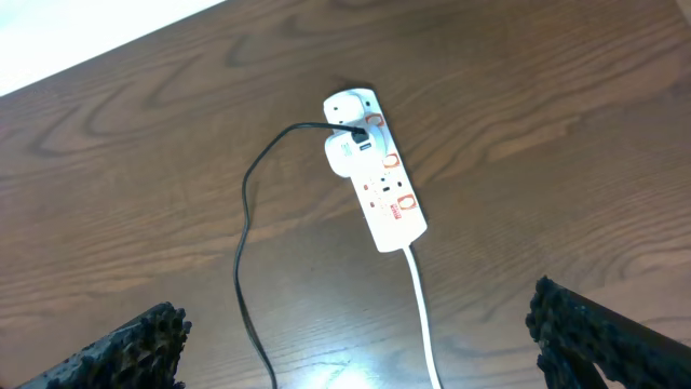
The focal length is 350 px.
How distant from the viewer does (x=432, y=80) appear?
459mm

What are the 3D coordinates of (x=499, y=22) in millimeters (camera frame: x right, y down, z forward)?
(204, -222, 453)

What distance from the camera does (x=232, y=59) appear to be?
49.9 cm

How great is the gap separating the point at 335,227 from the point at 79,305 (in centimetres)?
38.2

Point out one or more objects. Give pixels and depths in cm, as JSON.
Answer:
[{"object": "charger", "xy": [341, 155], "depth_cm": 40.4}, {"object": "socket", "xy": [380, 184], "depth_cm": 42.6}]

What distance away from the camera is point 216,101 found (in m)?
0.495

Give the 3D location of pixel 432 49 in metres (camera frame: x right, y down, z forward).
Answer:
(0.119, -0.190, 0.462)

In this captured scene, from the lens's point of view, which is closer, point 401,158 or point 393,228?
point 393,228

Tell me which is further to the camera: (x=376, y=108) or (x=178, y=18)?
(x=178, y=18)

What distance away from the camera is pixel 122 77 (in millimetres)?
520

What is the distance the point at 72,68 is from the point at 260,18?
0.999 feet

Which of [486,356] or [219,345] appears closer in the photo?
[486,356]

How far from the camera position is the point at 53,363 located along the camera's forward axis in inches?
19.16

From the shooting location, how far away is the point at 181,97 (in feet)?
1.652

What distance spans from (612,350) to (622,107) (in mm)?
479

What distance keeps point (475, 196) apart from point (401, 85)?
17.2 centimetres

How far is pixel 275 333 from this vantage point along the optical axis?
0.449 metres

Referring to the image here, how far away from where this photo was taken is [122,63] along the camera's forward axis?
1.714 feet
